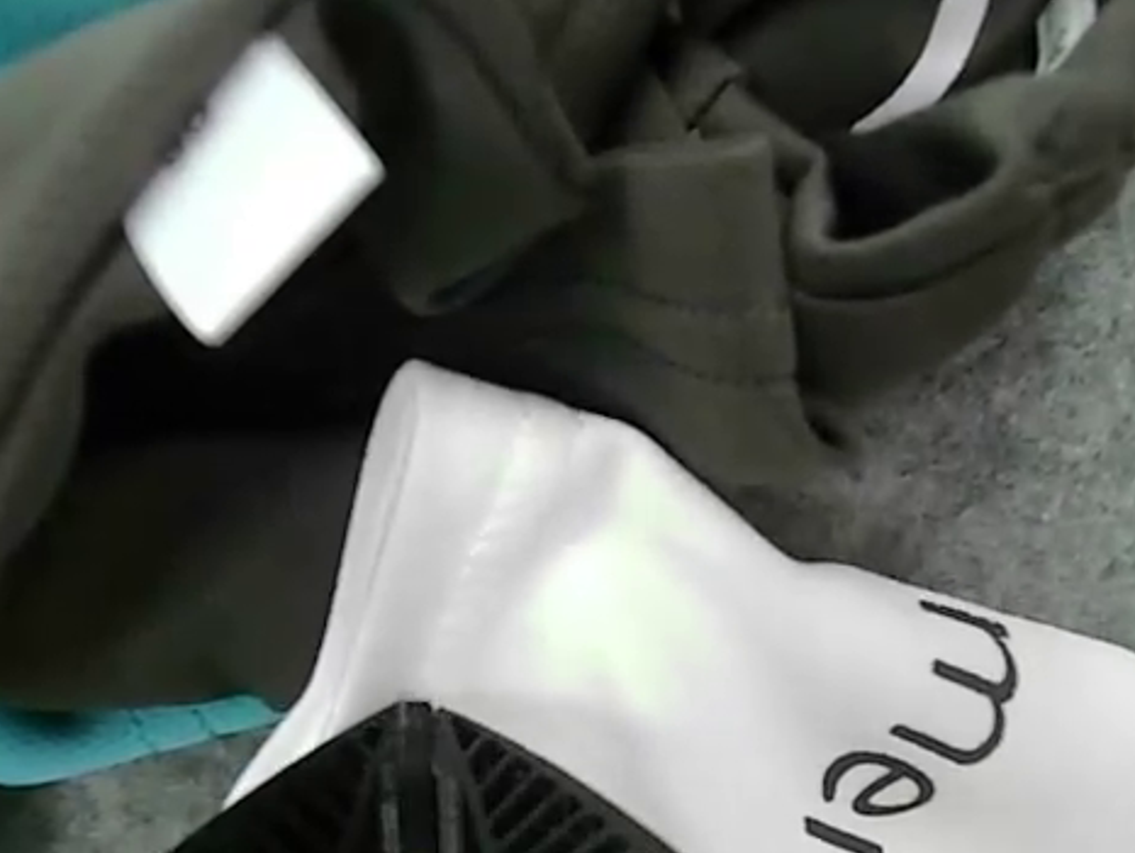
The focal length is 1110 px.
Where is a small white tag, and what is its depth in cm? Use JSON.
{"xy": [269, 174], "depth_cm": 6.9}
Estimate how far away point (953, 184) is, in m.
0.09
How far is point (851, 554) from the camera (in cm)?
14.6
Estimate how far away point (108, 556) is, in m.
0.11
